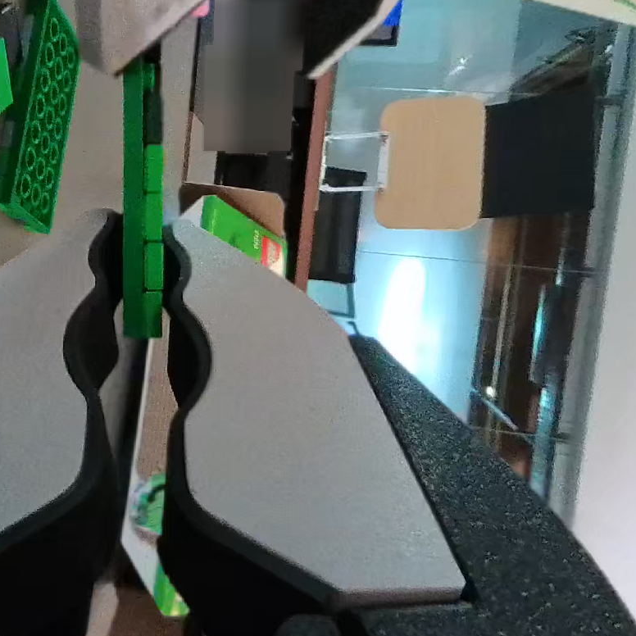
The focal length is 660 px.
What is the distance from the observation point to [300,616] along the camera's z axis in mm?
68

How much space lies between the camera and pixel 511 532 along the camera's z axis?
7.8cm

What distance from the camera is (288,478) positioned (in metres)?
0.077

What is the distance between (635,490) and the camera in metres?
4.174

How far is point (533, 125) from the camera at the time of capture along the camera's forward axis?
65.55 inches

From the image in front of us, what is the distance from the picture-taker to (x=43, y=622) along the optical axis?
0.071m

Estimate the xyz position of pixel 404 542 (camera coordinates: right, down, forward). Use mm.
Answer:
(7, 22, 73)

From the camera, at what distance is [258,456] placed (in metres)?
0.078

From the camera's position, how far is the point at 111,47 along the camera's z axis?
0.093m

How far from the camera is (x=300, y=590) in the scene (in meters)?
0.067
